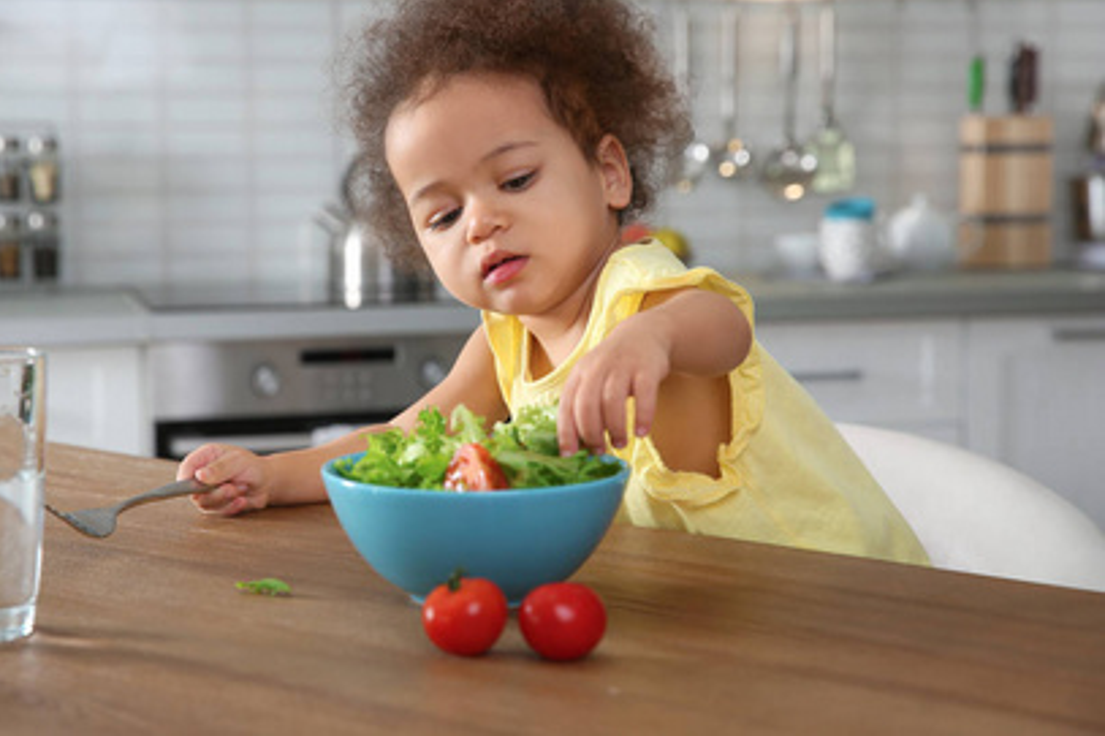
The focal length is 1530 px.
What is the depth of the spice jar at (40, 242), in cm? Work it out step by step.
Opposite edges: (41, 210), (45, 281)
Physical size: about 14.2 cm
Apparent size = sqrt((45 - 41)^2 + (281 - 210)^2) = 71 px
Distance = focal length * physical size / apparent size = 1530 * 14.2 / 71 = 306.0 cm
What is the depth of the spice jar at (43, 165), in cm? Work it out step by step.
Opposite edges: (41, 135), (45, 203)
Physical size: about 13.4 cm
Apparent size = sqrt((45 - 41)^2 + (203 - 135)^2) = 68 px
Distance = focal length * physical size / apparent size = 1530 * 13.4 / 68 = 301.5 cm
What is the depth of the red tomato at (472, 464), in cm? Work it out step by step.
Opposite edges: (443, 480), (507, 480)
Physical size: about 3.6 cm
Apparent size = 507 - 443 = 64 px
Distance = focal length * physical size / apparent size = 1530 * 3.6 / 64 = 86.1 cm
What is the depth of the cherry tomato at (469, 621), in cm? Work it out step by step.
Opposite edges: (420, 616), (508, 616)
Physical size: about 4.4 cm
Apparent size = 508 - 420 = 88 px
Distance = focal length * physical size / apparent size = 1530 * 4.4 / 88 = 76.5 cm
